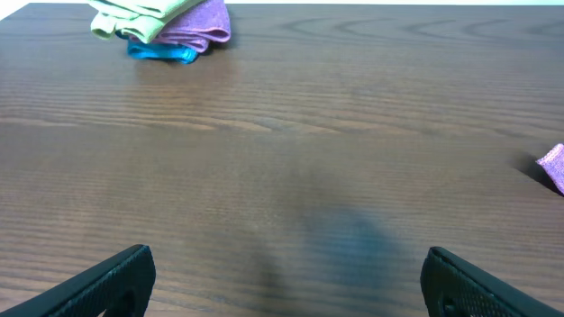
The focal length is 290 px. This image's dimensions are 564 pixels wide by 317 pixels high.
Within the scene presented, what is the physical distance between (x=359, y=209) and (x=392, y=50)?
0.925ft

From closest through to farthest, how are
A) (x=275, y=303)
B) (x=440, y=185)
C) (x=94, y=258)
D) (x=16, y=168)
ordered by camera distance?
(x=275, y=303) → (x=94, y=258) → (x=440, y=185) → (x=16, y=168)

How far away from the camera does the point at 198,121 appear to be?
0.331 meters

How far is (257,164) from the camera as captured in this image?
286mm

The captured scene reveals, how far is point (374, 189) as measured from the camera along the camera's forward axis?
0.262 metres

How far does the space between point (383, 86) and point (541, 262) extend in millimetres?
237

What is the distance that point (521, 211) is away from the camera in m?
0.243

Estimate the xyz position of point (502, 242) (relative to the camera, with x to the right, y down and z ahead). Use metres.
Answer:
(0.173, 0.066, 0.225)

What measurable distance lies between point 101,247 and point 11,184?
130mm

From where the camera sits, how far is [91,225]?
0.807ft

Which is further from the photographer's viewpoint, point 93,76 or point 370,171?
point 93,76

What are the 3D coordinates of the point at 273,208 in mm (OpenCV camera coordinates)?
(-7, 43, 252)

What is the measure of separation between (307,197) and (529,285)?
172 millimetres

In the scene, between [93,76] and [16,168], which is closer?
[16,168]

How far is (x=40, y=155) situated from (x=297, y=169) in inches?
10.44

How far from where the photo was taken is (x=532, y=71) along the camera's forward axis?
379 millimetres

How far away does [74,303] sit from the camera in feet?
0.205

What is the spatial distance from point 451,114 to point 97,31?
429 millimetres

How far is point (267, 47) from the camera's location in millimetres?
439

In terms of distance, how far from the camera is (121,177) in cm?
28.0

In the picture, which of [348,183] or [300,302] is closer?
[300,302]

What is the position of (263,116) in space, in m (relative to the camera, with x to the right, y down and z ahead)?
(-0.021, -0.048, 0.333)

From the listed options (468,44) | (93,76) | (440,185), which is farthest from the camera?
(468,44)
